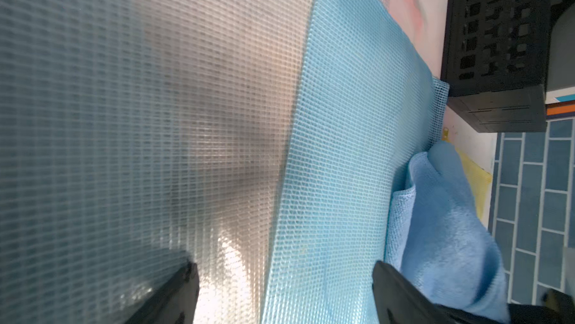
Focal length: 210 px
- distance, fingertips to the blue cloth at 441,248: 153 millimeters
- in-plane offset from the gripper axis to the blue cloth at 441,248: 127 millimeters to the right / 63 millimeters down
